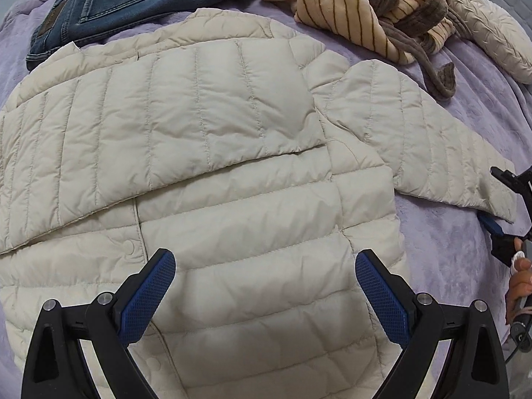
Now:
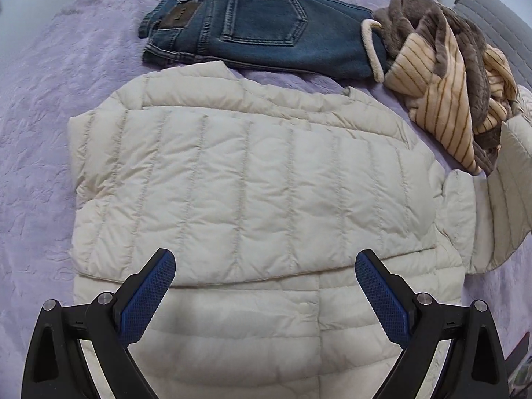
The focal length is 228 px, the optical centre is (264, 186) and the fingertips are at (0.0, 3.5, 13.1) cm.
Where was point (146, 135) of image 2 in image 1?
[12, 127]
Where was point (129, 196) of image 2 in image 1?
[6, 180]
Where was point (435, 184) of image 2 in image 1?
[323, 72]
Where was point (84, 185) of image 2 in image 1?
out of view
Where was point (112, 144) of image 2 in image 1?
out of view
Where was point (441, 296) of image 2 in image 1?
[352, 214]
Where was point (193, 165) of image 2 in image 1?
[36, 135]
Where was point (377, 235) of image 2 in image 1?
[201, 142]
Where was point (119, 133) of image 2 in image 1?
[0, 135]
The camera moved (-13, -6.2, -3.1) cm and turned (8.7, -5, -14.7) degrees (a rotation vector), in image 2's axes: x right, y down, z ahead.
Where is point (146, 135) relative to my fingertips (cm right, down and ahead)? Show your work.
Match in image 1: (12, 127)
Lens distortion: too large to triangulate
Depth ≈ 18.5 cm
Right of the camera ≈ -10.8 cm
Down from the camera ≈ -4.7 cm
From the fingertips = (right, down, depth) - fingertips = (-10.8, -4.7, 18.5) - (0.0, 3.5, 13.1) = (-10.8, -8.2, 5.4) cm
Between the fingers? no
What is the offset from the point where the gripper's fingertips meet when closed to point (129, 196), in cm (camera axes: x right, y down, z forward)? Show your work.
Match in image 1: (6, 180)
Lens distortion: too large to triangulate
Depth ≈ 17.4 cm
Right of the camera ≈ -11.8 cm
Down from the camera ≈ 0.9 cm
From the fingertips = (right, down, depth) - fingertips = (-11.8, 0.9, 17.4) - (0.0, 3.5, 13.1) = (-11.8, -2.6, 4.3) cm
Between the fingers? no
